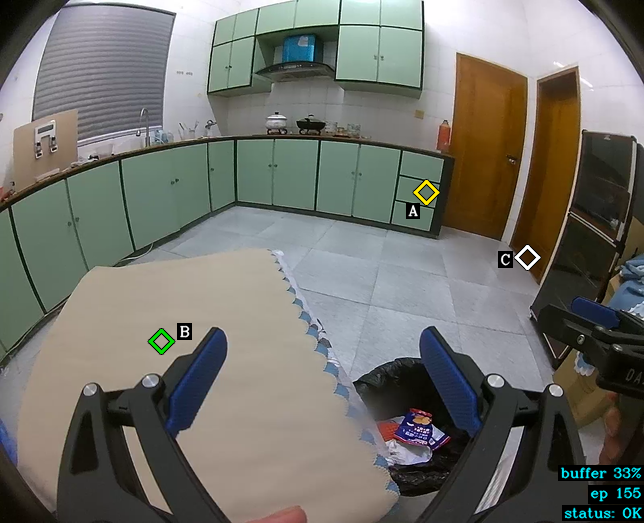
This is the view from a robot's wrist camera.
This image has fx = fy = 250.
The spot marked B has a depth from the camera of 1.0 feet.
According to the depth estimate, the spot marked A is 6.6 feet from the camera.
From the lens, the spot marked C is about 6.7 feet away.
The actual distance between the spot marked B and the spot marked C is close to 9.9 feet.
